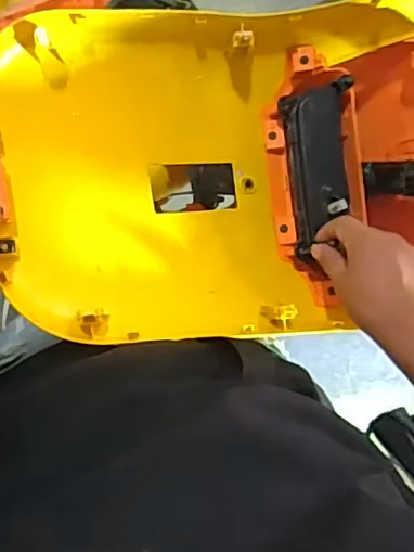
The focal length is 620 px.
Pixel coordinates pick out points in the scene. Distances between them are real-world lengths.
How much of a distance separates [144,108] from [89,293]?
19.4 cm

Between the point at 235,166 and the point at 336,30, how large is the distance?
167 mm

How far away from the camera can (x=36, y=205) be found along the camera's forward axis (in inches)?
21.24

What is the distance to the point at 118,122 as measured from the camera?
1.928 ft

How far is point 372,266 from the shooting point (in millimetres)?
550

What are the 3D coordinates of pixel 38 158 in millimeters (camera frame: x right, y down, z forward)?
(-154, -107, 547)

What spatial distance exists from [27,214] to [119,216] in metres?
0.092

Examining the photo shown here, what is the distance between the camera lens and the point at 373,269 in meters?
0.549

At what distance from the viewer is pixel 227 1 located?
142.9 cm

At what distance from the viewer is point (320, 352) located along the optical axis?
5.009 ft

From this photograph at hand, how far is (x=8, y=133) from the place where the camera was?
527 millimetres

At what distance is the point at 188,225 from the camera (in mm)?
624

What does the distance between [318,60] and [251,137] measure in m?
0.103

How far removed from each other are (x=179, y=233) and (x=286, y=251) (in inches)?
5.12

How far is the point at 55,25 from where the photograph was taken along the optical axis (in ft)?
1.670

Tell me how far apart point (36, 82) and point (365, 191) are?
1.171 ft

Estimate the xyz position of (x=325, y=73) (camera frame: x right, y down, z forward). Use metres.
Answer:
(0.124, -0.217, 0.664)

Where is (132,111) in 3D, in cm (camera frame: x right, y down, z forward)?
(-7.3, -16.2, 59.2)
